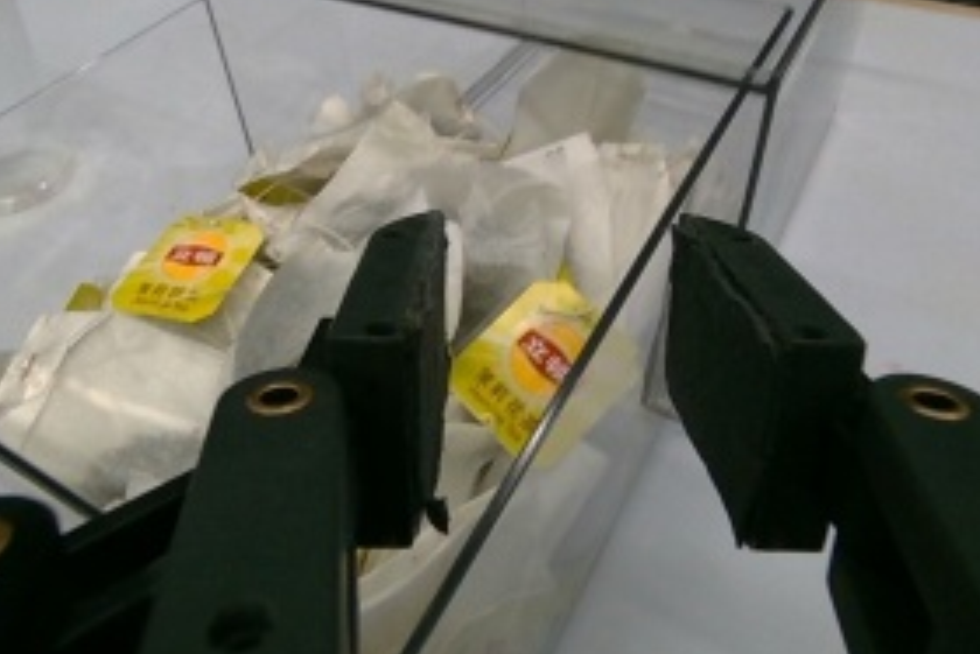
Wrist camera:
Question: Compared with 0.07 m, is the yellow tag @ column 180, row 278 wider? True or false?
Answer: False

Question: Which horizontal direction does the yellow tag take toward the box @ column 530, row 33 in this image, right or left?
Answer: Right

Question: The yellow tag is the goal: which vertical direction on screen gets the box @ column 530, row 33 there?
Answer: Down

